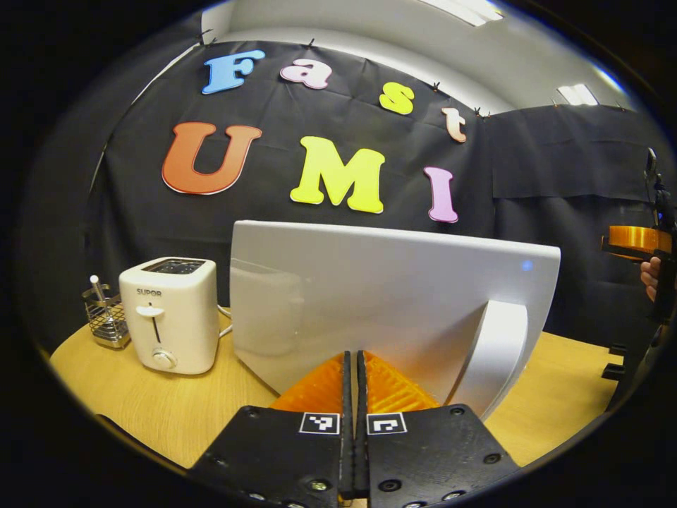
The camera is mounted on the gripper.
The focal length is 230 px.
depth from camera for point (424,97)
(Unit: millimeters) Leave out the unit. 873
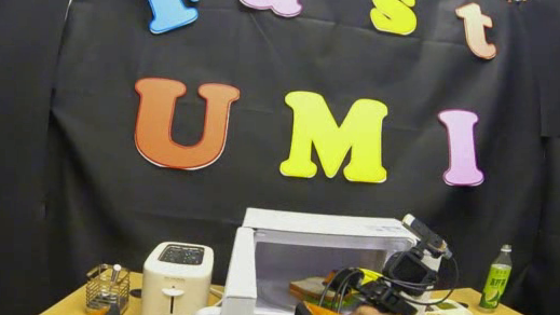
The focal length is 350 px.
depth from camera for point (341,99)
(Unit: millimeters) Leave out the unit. 1071
